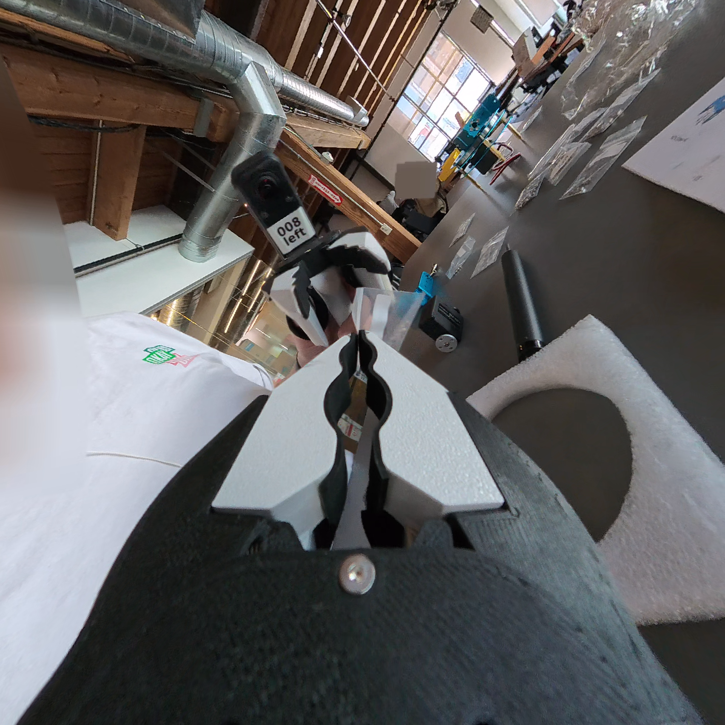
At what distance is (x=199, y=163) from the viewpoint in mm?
3351

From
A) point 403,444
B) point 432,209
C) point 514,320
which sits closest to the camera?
point 403,444

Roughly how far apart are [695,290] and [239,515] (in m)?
0.192

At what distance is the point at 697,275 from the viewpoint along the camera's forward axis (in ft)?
0.441

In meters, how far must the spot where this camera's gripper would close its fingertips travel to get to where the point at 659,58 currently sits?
0.422

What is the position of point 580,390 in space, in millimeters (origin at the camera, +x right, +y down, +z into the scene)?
(107, 14, 149)

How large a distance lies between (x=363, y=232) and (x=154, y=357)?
0.806 feet

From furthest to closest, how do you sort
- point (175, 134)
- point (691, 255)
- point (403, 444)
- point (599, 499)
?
point (175, 134) > point (691, 255) > point (599, 499) > point (403, 444)

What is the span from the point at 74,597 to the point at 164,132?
12.869ft

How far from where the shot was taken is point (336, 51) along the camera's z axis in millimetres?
4919

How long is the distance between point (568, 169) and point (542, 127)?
0.285 meters

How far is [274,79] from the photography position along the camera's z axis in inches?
115.92

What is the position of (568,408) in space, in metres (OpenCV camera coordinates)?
(0.101, 0.022, 0.149)

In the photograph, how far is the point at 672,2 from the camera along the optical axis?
12.49 inches

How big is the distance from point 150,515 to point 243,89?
347.1 centimetres

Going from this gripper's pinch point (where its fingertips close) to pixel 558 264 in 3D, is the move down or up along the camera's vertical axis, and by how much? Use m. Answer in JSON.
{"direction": "up", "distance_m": 0.061}

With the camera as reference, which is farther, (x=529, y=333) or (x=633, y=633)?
(x=529, y=333)

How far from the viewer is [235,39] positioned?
90.44 inches

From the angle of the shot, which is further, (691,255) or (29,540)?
(29,540)

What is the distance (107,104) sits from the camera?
5.964 feet

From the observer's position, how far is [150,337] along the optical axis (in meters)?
0.337

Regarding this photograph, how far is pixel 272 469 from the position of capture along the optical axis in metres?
0.072

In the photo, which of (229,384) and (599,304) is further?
(229,384)

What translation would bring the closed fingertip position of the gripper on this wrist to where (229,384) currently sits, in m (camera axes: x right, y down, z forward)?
(-0.144, 0.037, 0.180)

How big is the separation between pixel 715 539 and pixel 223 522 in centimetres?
11.8

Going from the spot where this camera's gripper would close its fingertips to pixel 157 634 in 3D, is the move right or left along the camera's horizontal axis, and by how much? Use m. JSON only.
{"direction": "left", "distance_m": 0.028}

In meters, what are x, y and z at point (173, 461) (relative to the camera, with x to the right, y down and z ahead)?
(-0.154, 0.081, 0.247)
